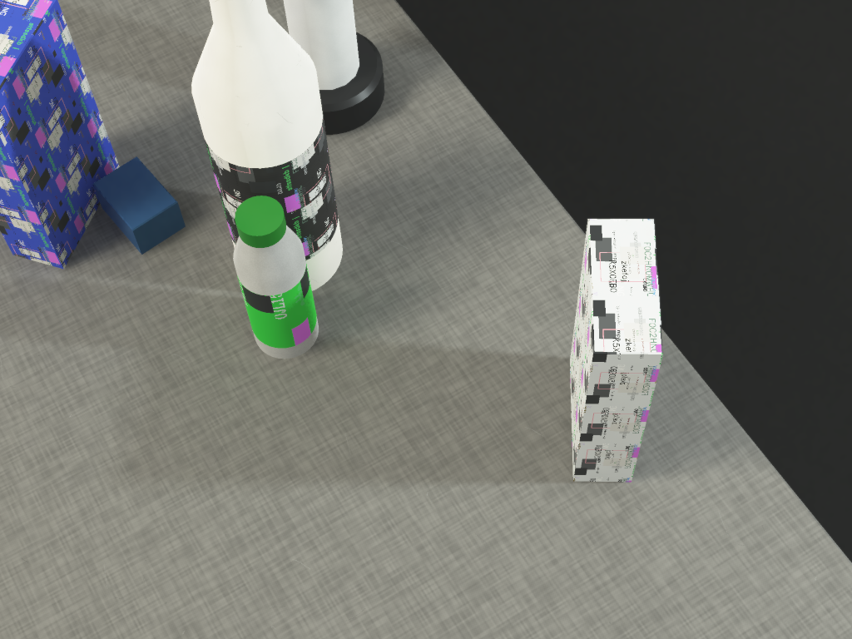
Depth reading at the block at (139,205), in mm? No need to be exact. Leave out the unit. 961
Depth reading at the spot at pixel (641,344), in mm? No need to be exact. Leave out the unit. 732
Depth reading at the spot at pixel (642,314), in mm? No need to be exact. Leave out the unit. 741
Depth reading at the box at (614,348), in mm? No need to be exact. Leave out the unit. 731
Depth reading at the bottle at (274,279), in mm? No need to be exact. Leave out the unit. 846
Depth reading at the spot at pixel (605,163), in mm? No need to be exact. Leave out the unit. 1953
